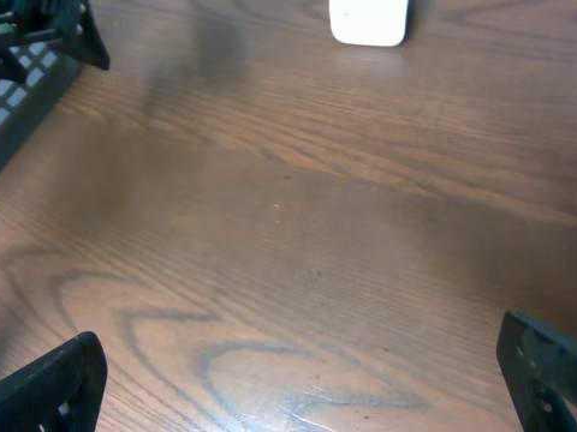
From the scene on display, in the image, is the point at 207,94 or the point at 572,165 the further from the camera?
the point at 207,94

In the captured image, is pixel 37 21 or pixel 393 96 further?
pixel 393 96

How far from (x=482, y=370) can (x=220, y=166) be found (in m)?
0.331

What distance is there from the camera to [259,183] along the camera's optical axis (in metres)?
0.433

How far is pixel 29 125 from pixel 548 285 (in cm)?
65.8

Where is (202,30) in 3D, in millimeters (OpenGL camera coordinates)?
(-126, 273, -569)

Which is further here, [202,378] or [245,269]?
[245,269]

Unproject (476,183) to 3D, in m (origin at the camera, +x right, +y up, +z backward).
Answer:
(0.181, 0.032, -0.373)

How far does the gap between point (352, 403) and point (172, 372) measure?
169 millimetres

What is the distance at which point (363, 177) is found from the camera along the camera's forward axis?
0.405 m

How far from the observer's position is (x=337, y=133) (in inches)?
17.17

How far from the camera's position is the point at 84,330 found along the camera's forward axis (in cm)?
40.9

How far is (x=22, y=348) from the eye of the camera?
418mm

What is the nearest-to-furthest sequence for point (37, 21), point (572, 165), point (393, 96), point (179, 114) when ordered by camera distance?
point (37, 21)
point (572, 165)
point (393, 96)
point (179, 114)

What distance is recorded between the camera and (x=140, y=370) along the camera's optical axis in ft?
1.234

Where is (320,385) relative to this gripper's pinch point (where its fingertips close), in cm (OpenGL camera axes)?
(2.7, -11.1, -23.7)

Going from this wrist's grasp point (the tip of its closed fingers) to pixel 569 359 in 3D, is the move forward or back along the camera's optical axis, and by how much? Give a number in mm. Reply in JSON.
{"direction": "back", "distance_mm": 21}

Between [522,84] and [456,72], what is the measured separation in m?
0.068

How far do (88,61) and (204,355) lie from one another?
0.930 ft

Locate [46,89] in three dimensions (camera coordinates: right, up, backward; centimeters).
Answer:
(-34.6, 18.1, -55.2)

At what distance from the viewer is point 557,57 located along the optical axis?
16.14 inches

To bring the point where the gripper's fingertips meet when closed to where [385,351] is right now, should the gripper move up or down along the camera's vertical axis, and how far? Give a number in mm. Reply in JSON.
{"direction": "down", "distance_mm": 81}

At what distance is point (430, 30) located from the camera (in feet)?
1.529

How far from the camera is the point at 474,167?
0.380 m

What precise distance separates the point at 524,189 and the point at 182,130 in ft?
1.276

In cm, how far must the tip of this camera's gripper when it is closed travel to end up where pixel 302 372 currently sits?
26.6

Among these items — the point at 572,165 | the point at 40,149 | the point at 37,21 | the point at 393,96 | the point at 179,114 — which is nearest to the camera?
the point at 37,21
